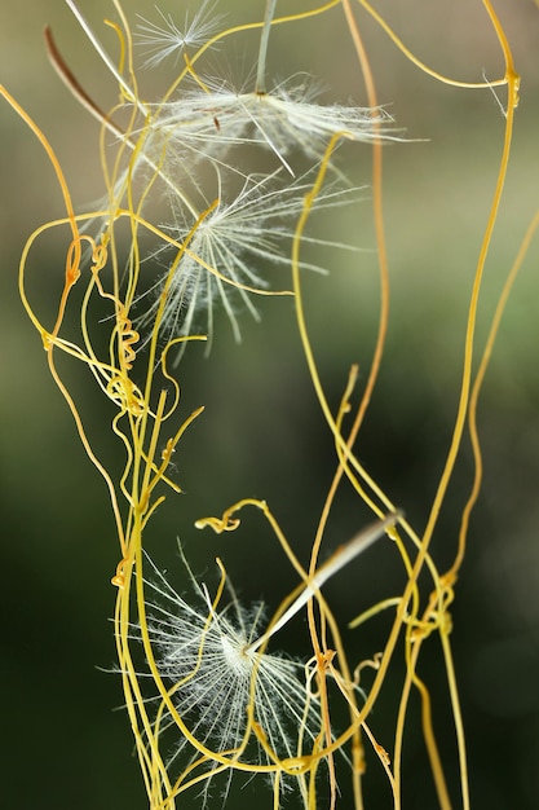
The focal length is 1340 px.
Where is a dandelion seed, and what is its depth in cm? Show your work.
Position in the image: (238, 670)
Endpoints: (204, 797), (370, 525)
Span in pixels = sqrt((370 - 204)^2 + (797 - 525)^2) = 319 px
Physical span: about 2.0 cm
Distance = focal length * physical span / span in pixels = 1340 * 2.0 / 319 = 8.4 cm
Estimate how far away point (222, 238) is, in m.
0.090
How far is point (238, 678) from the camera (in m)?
0.084
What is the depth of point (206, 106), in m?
0.083
